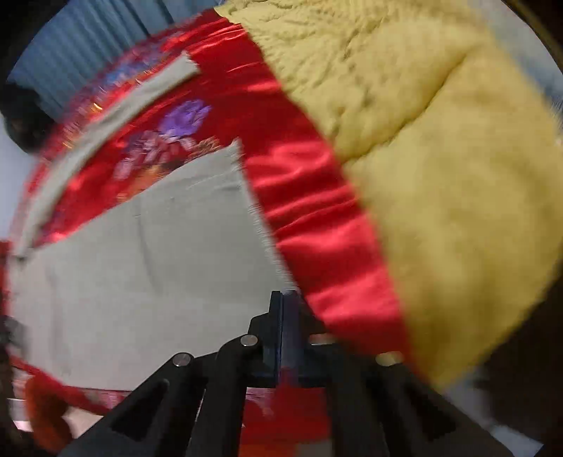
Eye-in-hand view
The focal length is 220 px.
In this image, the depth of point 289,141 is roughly 13.0 cm.
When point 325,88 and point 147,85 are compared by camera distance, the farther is point 147,85.
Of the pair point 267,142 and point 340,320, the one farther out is point 267,142.
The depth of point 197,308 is 11.7 cm.
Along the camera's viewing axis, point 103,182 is 16.2 cm out.
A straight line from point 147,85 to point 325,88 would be 28.5 cm long.
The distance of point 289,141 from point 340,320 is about 11.1 cm.
